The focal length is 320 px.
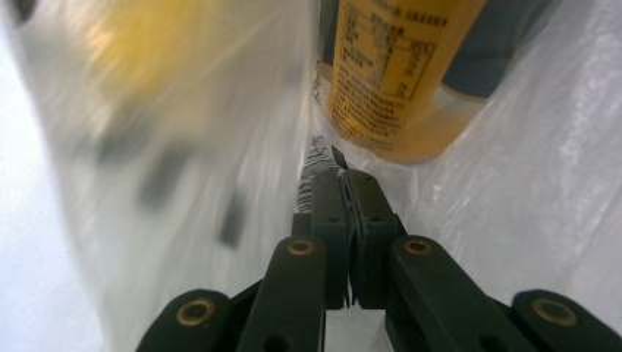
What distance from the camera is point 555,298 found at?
0.191 ft

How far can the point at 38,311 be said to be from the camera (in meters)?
0.112

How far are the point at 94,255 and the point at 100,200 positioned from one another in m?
0.022

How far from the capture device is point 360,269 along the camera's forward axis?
0.252 ft

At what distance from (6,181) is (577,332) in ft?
0.598

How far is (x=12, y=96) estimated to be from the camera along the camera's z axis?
137 millimetres

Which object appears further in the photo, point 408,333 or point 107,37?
point 107,37

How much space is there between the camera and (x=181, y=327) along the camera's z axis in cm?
5.3

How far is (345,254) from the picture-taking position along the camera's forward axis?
0.251 feet

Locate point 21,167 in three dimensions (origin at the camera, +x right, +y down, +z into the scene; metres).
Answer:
(-0.117, -0.003, 0.127)

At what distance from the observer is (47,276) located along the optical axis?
0.115 metres

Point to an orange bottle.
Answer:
(389, 72)

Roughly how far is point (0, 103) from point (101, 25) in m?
0.054

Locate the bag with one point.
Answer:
[514, 182]

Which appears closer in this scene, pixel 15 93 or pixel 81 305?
pixel 81 305

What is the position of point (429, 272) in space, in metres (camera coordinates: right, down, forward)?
(0.024, 0.019, 0.064)

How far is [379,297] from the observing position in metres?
0.077

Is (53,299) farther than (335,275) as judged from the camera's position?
Yes
